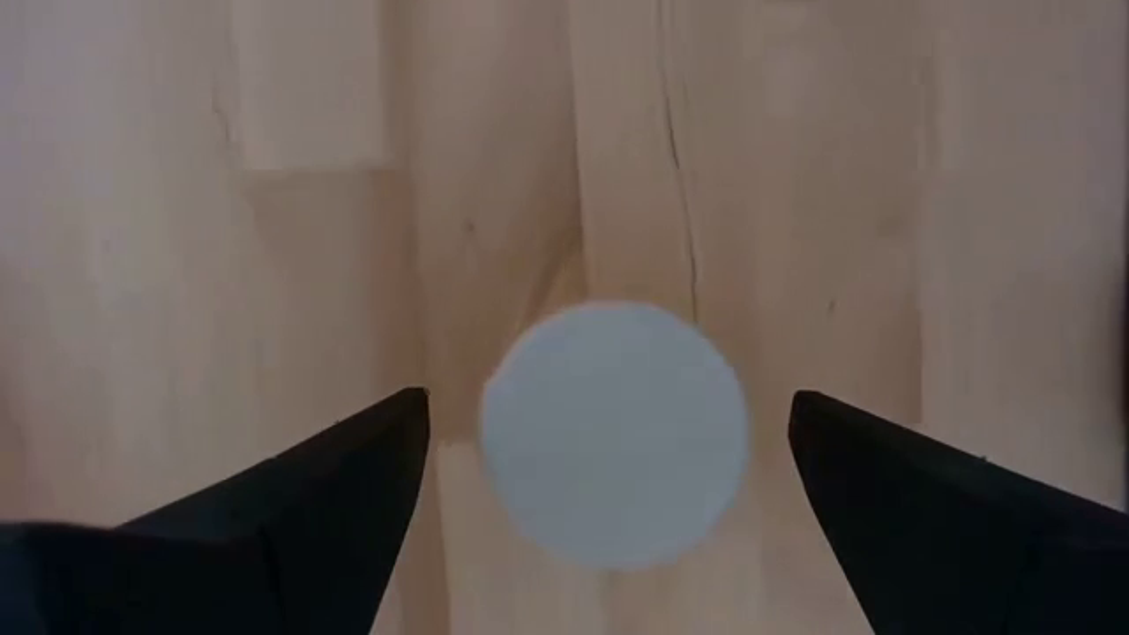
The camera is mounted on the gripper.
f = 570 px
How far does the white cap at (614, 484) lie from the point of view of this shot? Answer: Its depth is about 10 centimetres.
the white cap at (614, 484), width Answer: 4 centimetres, roughly.
